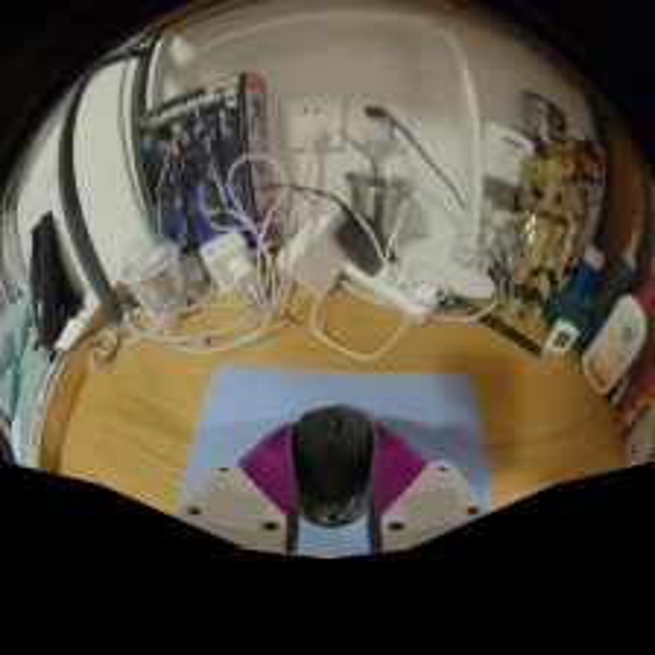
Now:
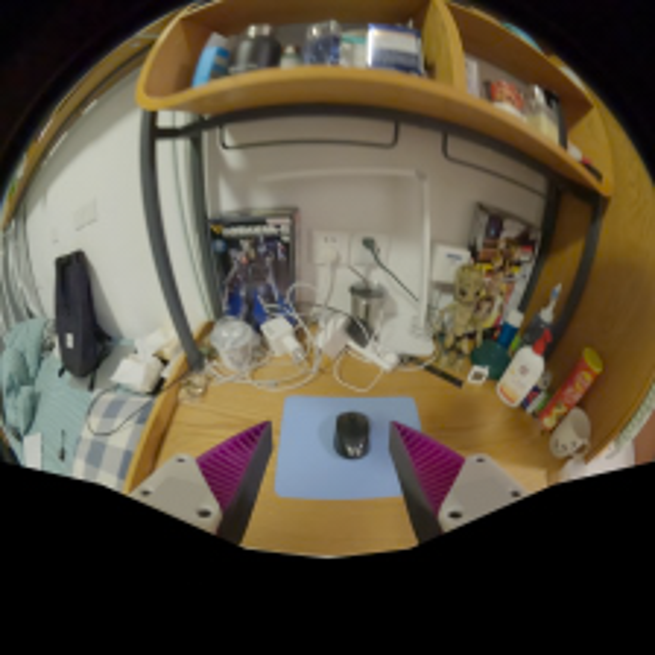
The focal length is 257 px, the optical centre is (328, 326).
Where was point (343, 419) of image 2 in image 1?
[308, 433]
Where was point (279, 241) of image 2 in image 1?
[222, 109]
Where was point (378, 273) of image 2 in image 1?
[394, 160]
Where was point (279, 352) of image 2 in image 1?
[225, 287]
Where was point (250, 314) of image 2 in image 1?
[191, 235]
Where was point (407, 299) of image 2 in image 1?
[445, 206]
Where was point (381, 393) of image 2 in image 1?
[406, 364]
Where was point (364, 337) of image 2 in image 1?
[374, 256]
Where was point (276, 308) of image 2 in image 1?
[222, 215]
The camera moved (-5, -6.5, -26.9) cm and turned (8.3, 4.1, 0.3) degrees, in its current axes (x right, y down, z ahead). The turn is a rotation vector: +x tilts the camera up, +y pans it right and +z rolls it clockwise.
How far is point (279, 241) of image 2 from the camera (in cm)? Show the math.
Match in image 1: (222, 109)
Lens distortion: too large to triangulate
Estimated depth ≈ 50.3 cm
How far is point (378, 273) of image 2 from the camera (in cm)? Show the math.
Match in image 1: (394, 160)
Lens distortion: too large to triangulate
Estimated depth ≈ 62.5 cm
